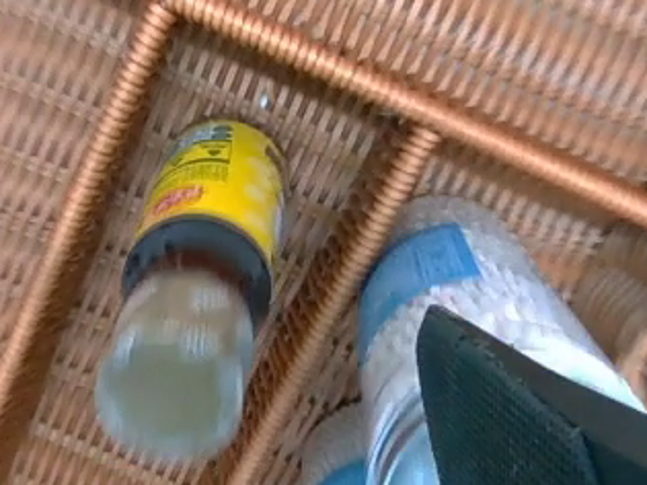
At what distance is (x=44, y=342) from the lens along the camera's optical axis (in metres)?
0.281

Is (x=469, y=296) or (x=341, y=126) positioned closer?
(x=469, y=296)

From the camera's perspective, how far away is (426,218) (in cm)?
26.9

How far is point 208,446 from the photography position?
0.496 ft

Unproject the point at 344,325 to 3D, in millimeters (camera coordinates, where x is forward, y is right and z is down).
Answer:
(312, 7, 32)

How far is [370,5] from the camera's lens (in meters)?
0.273

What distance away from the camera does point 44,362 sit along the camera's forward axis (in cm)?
30.1

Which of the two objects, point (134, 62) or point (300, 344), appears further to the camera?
point (300, 344)

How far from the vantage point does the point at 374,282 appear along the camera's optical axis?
25.0 cm

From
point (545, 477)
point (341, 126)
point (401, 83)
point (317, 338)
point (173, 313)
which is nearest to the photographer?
point (545, 477)

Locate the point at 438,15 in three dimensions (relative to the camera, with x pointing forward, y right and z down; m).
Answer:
(0.275, 0.038, -0.076)

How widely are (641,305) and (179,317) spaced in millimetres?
170

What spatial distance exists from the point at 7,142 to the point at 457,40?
0.163 metres

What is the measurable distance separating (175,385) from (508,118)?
18.2cm

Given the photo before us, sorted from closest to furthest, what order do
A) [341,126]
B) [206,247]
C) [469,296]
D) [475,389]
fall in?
[475,389] < [206,247] < [469,296] < [341,126]

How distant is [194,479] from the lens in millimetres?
332

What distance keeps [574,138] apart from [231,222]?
0.152 meters

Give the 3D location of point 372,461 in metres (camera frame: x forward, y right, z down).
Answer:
(0.186, 0.011, 0.050)

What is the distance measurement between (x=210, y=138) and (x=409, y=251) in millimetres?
70

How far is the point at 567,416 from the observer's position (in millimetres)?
98

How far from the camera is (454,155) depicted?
293 mm

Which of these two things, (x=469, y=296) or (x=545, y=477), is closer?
(x=545, y=477)
